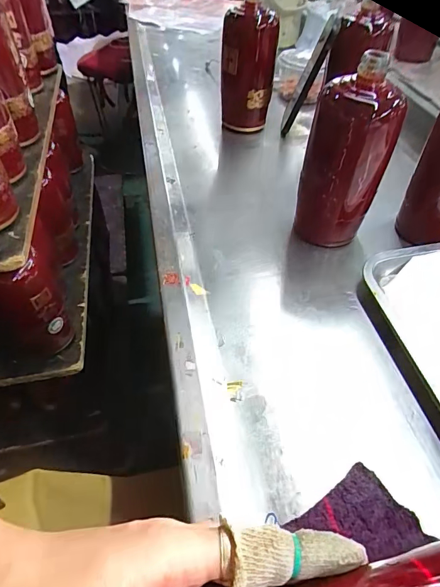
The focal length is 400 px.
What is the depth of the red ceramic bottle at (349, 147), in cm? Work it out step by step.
Endpoints: (378, 50), (322, 247)
Actual span ≈ 21.9 cm
Span in pixels = √((378 − 322)² + (247 − 50)²) = 205 px
Depth = focal length × actual span / span in pixels = 400 × 21.9 / 205 = 42.7 cm
